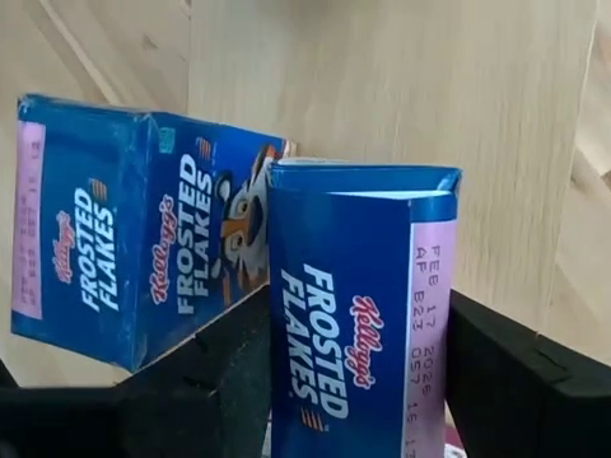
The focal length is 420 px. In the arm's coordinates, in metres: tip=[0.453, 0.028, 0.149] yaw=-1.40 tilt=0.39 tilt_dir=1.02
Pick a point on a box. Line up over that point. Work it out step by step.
Box: pixel (141, 248)
Where the gripper would land: (358, 300)
Error right in the picture: about -0.057 m
Error up in the picture: about 0.013 m
Picture right, in the arm's axes = (cos(yaw), sin(yaw)) = (cos(-1.40), sin(-1.40)) = (0.170, -0.985)
Picture up, in the arm's axes = (-sin(yaw), cos(yaw)) = (0.985, 0.170)
Move = error right * picture right + error up * picture up = -0.057 * (0.170, -0.985) + 0.013 * (0.985, 0.170) = (0.003, 0.058) m
New position = tip + move = (0.453, 0.028) + (0.003, 0.058) = (0.456, 0.086) m
Distance to move = sqrt(0.003^2 + 0.058^2) = 0.058 m
Lined up already (within 0.02 m)? 0.058 >= 0.02, so no
